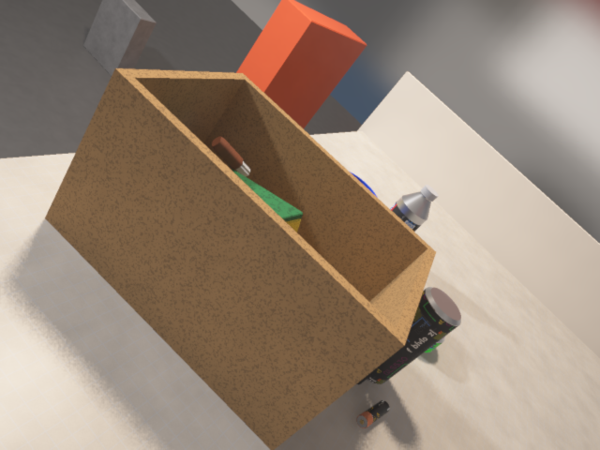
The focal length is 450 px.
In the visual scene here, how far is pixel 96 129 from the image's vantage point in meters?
0.373

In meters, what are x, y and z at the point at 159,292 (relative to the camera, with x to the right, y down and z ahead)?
(-0.123, 0.059, 0.396)

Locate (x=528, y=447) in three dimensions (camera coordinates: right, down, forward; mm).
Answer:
(336, 328, 666)

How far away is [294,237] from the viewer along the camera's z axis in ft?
1.093

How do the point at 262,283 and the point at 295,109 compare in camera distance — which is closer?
the point at 262,283

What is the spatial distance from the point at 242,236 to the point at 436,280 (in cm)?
64.6

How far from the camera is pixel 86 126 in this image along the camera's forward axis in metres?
2.048

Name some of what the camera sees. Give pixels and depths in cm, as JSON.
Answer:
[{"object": "plug", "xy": [230, 156], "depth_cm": 47.0}, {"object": "battery", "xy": [372, 413], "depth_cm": 49.0}]

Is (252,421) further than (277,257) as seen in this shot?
Yes

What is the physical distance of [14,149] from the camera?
5.521ft

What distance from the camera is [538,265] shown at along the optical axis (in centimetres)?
123.1

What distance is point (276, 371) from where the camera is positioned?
372mm

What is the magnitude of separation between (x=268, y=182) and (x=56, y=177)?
0.227m

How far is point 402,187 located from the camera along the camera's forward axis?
3.997 feet

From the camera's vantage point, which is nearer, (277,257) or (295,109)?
(277,257)

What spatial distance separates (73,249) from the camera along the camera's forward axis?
0.421 meters

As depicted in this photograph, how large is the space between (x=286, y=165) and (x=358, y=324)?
24.8cm

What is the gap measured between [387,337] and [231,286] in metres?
0.129
